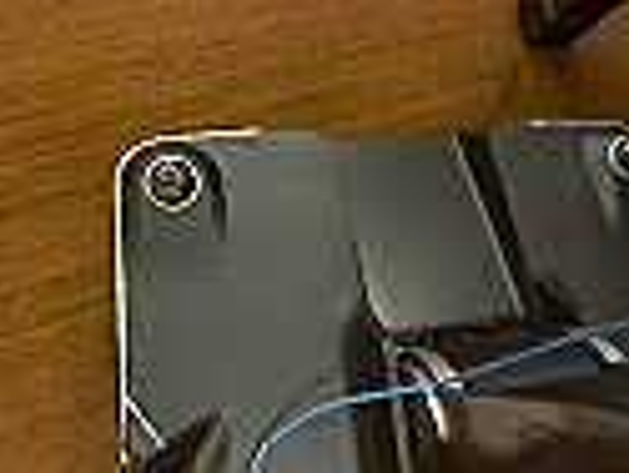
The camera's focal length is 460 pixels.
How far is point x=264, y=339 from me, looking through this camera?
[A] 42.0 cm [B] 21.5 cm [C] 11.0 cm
A
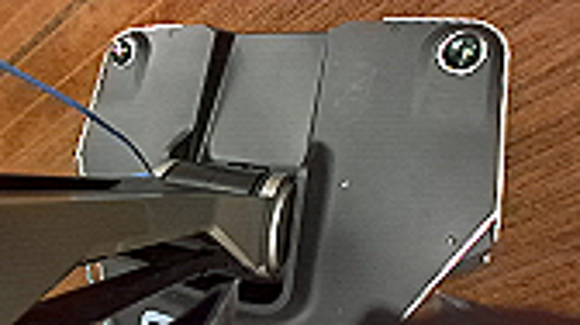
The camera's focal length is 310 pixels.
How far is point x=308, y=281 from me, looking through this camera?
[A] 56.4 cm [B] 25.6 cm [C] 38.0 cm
C
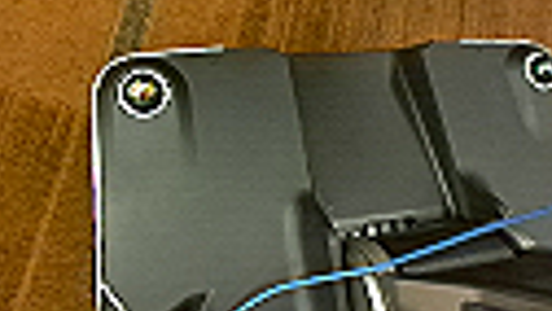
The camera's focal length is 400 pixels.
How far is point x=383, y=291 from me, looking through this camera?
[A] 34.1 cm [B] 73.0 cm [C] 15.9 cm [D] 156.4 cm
A
